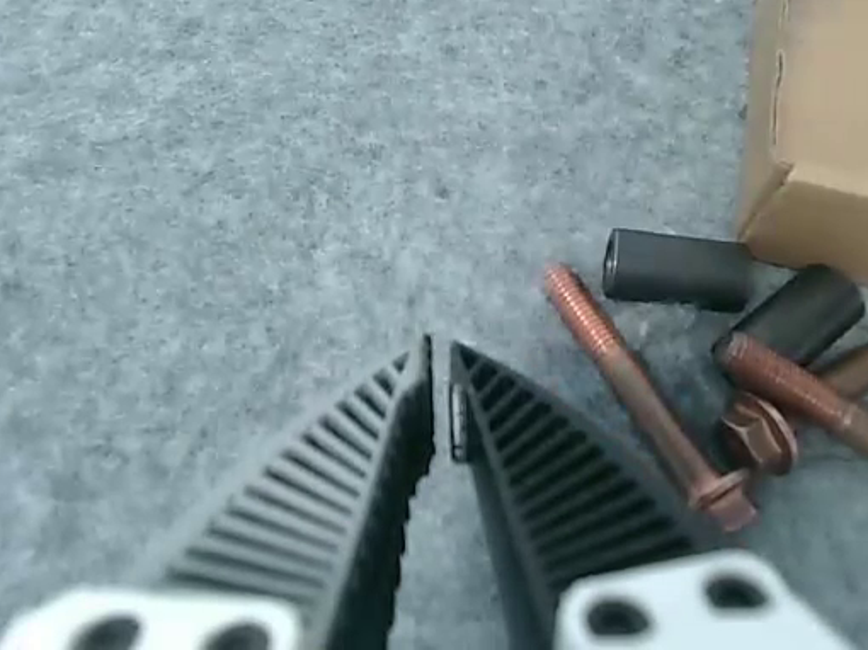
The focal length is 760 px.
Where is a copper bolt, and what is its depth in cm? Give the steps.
Location: (712, 492)
Edge pixels: (546, 292), (748, 522)
Apparent size = sqrt((748 - 546)**2 + (522 - 292)**2) = 306 px
Physical size ~ 6.6 cm
Depth = focal length * physical size / apparent size = 760 * 6.6 / 306 = 16.4 cm
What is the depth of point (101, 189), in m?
0.203
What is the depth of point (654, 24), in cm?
23.1
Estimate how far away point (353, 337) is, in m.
0.183
